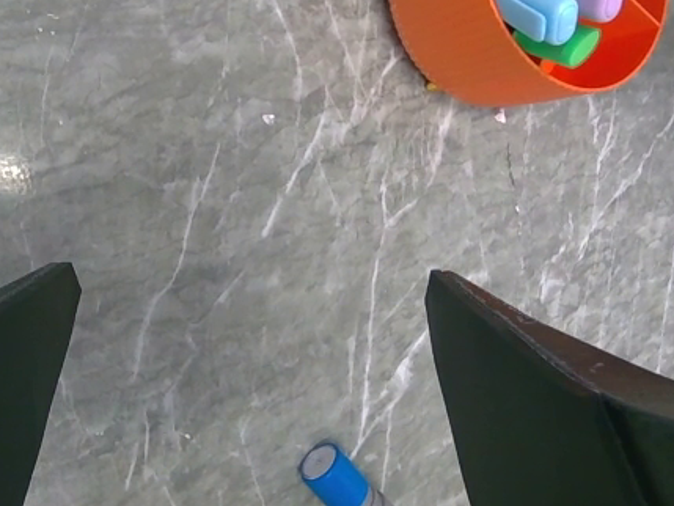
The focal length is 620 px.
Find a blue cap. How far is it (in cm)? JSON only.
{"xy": [330, 472], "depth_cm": 33.6}
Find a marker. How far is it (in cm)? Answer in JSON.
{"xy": [533, 7], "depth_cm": 27.7}
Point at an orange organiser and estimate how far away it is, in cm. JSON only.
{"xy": [456, 38], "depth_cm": 32.6}
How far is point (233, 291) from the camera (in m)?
0.340
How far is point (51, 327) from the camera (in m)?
0.134
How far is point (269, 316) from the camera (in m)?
0.350
